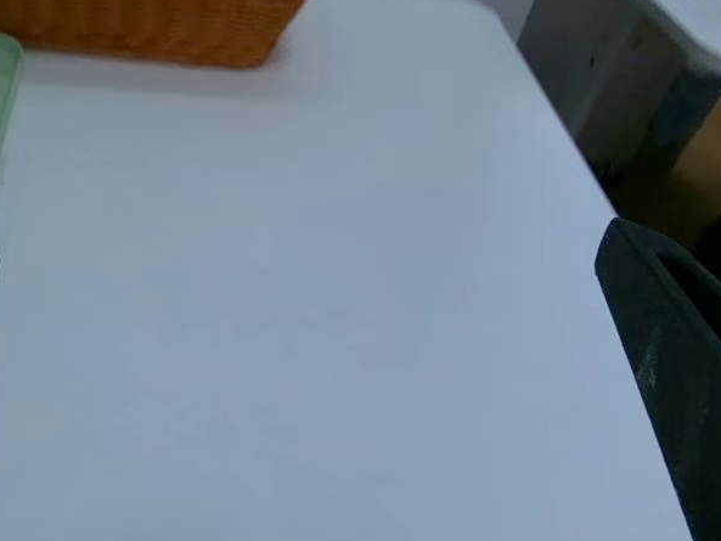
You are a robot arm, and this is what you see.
Less than 0.3m between the lens and the spot at (427, 215)?
no
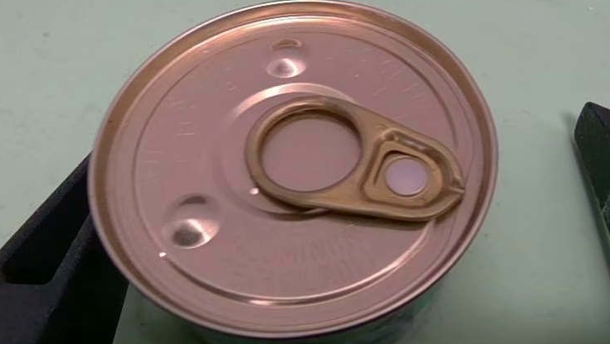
Less than 0.1m between the lens and the spot at (572, 31)?
no
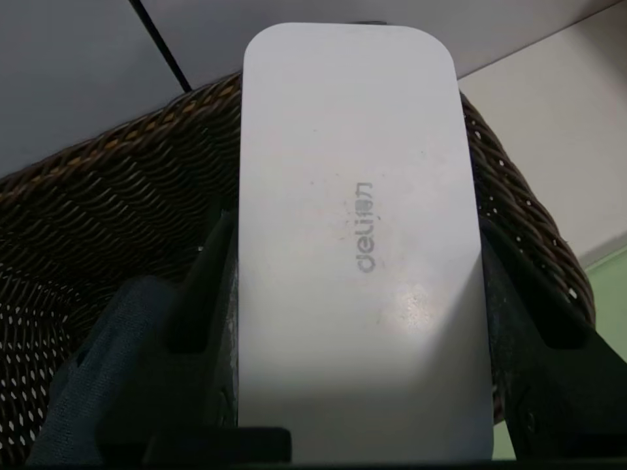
Less than 0.078m between the lens and the spot at (343, 307)?
no
